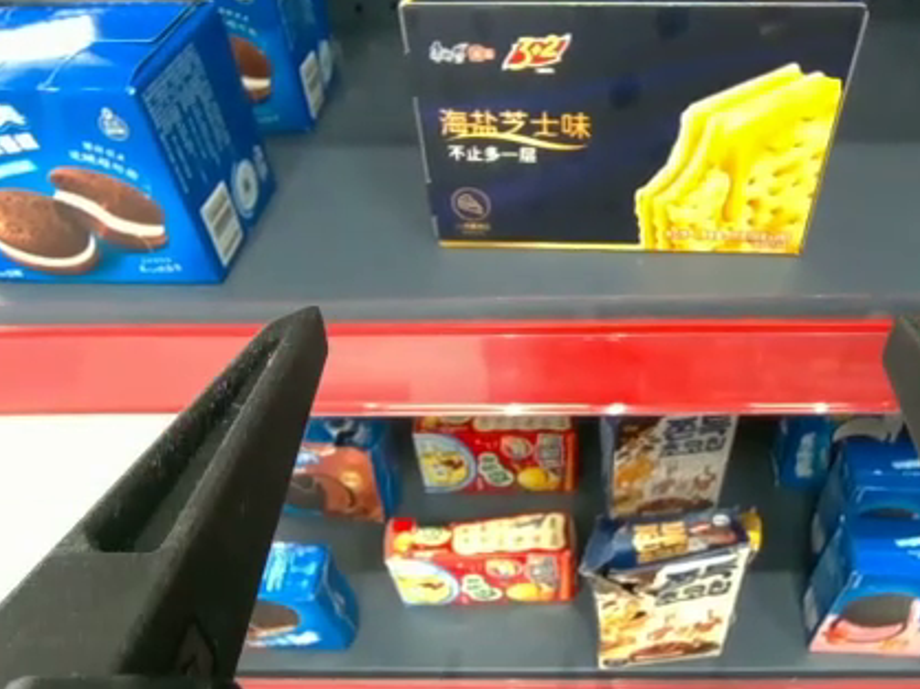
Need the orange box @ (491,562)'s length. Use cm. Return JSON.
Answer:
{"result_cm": 15.2}
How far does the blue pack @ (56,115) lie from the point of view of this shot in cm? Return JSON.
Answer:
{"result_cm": 26.1}
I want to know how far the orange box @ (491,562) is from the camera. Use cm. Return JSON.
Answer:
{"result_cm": 60.9}
